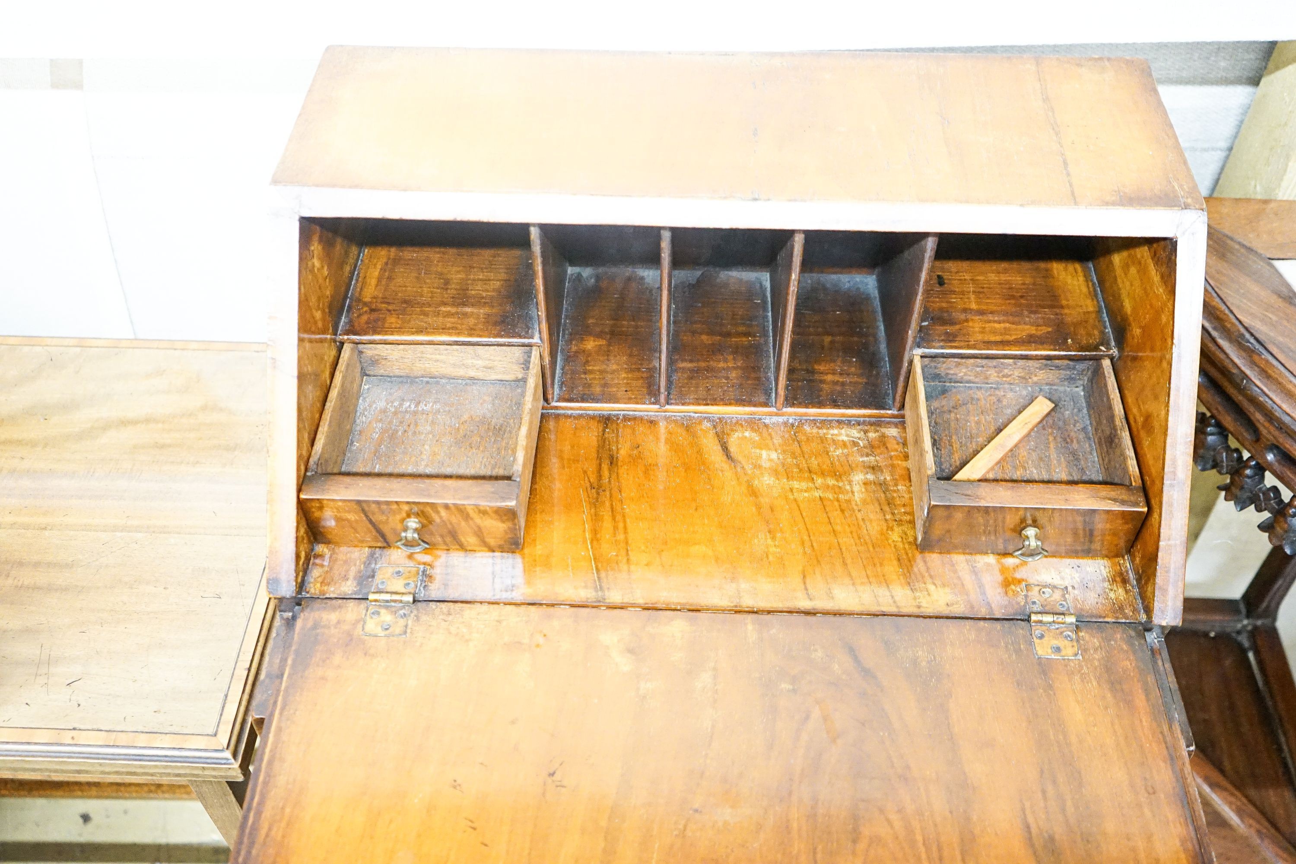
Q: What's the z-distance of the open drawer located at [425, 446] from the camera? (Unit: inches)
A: 42.6 in.
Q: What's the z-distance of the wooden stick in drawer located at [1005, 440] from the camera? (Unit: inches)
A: 42.4 in.
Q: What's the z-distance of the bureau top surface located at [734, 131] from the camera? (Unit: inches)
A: 40.1 in.
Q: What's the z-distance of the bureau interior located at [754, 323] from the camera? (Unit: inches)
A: 45.9 in.
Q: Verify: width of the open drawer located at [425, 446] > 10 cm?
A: Yes.
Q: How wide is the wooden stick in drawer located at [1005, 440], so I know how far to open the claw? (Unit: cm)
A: 1.6 cm wide.
